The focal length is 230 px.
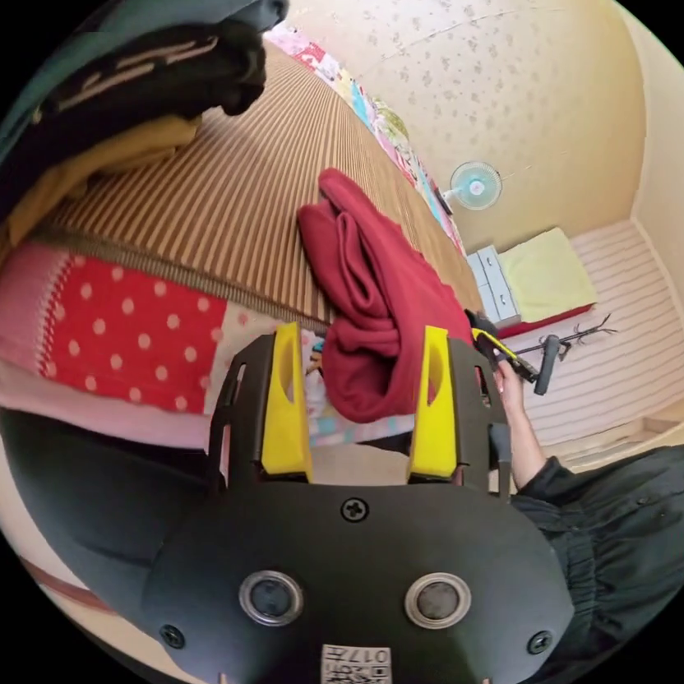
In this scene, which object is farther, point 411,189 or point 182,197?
point 411,189

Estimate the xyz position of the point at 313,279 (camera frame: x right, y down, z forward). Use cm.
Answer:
(-3.6, -7.9, 28.5)

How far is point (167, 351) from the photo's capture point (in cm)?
15.5

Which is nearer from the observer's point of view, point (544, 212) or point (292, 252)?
point (292, 252)

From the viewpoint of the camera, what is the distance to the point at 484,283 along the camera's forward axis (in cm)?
275.8

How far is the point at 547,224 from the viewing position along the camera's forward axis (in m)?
2.194

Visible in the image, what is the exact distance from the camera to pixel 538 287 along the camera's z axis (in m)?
2.358

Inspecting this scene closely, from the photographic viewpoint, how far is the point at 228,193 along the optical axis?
0.681ft

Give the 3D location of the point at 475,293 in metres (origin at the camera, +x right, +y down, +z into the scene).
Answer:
(0.993, -0.361, 1.525)

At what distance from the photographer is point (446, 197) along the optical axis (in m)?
1.865

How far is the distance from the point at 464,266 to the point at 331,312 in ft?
5.235

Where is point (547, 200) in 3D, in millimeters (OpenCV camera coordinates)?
(2597, -1804, 1853)

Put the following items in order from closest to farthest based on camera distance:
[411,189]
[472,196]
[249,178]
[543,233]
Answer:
[249,178], [411,189], [472,196], [543,233]

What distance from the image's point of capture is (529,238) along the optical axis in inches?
99.34

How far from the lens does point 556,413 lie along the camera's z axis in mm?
2264

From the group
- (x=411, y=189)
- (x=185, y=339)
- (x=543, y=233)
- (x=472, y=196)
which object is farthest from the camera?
(x=543, y=233)

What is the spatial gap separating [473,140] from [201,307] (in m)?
2.644

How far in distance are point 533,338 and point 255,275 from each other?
365.2cm

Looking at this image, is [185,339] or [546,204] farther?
[546,204]

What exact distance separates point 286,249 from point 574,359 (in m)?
3.744

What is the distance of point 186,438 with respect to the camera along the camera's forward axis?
167mm

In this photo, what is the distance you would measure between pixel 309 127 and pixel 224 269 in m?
0.464

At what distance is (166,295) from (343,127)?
0.771 metres
